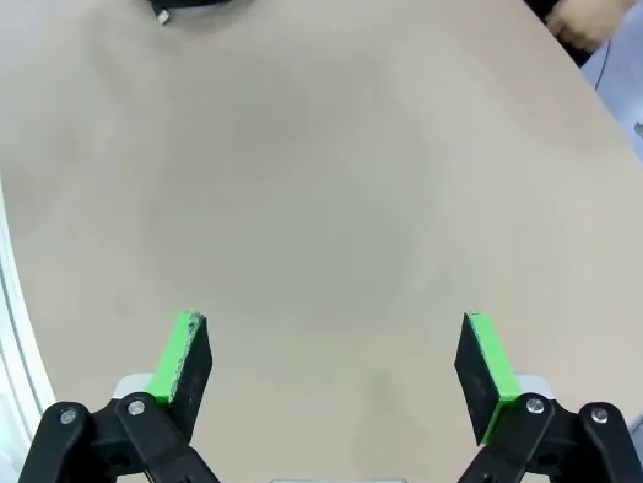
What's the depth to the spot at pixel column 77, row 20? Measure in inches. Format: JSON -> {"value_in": 15.5}
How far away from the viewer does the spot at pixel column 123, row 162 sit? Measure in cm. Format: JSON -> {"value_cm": 34.8}
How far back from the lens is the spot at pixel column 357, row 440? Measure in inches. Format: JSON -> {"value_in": 11.7}
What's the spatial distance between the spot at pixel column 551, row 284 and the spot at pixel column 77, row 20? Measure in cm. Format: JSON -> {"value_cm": 54.4}
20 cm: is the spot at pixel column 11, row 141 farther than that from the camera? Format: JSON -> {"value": true}
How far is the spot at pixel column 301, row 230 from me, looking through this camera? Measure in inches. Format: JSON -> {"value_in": 13.4}
